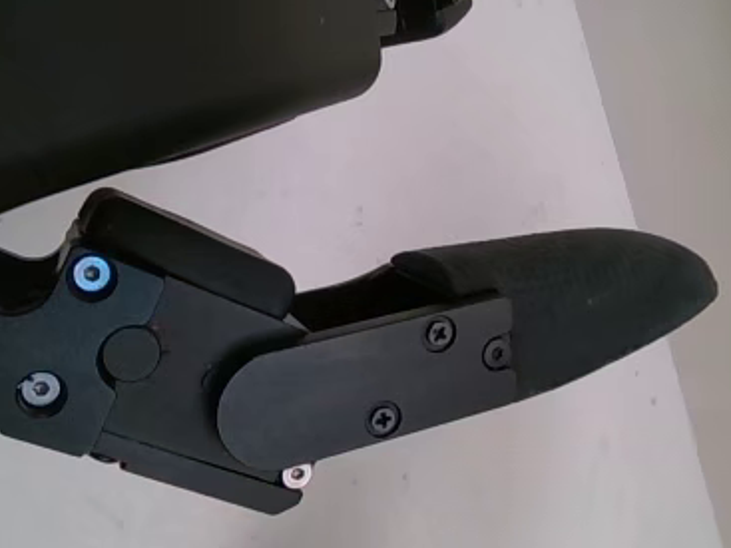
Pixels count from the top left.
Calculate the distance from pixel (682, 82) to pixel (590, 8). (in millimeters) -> Approximately 91 millimeters.
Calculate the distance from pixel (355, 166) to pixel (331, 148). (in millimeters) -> Approximately 18 millimeters.
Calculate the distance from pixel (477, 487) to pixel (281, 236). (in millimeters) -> Approximately 170 millimeters.
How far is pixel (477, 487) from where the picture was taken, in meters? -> That's 0.376 meters.
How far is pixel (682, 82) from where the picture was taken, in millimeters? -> Looks like 609 millimeters.
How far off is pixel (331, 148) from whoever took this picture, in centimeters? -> The depth is 31.8 centimeters.
